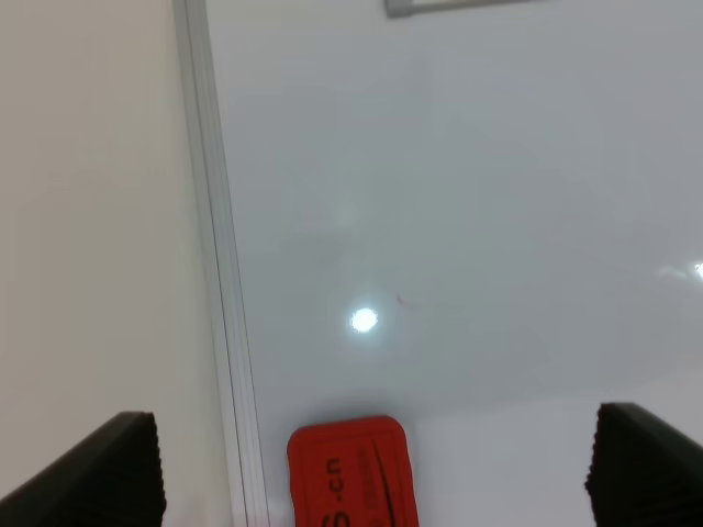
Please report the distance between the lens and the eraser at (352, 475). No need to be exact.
It's 307 mm away.

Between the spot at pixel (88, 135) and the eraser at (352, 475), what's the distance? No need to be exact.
216 mm or so.

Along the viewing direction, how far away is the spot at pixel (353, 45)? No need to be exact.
About 368 mm.

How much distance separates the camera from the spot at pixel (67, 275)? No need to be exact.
Approximately 333 mm.

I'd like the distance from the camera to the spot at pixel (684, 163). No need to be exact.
That's 372 mm.

